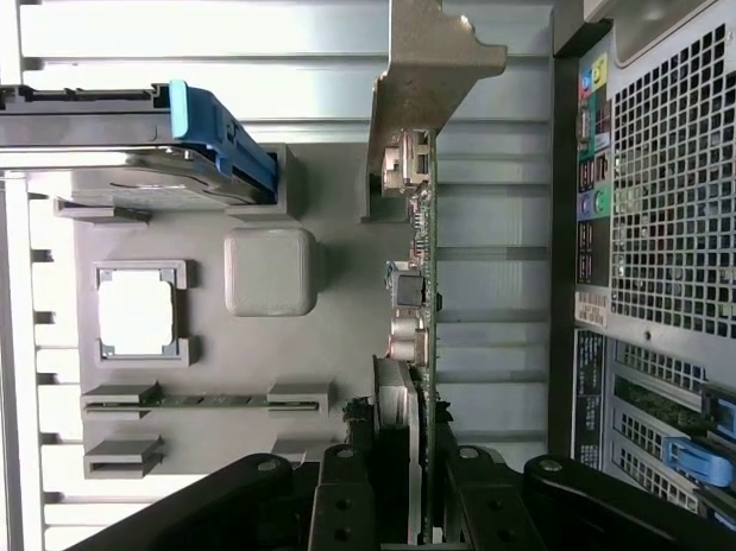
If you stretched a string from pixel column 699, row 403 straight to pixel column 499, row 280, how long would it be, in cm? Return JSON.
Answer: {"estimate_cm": 13.5}
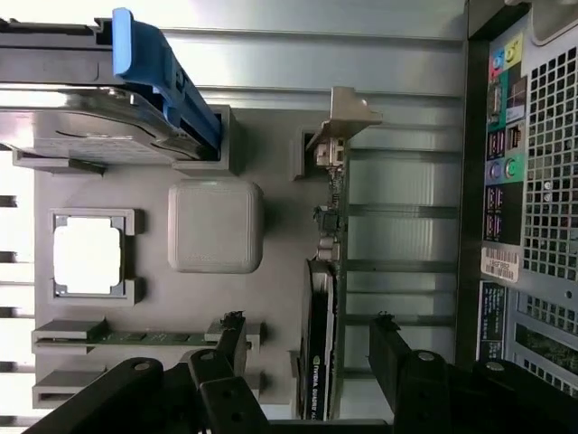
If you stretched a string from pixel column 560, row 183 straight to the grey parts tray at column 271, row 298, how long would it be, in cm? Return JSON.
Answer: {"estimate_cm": 18.1}
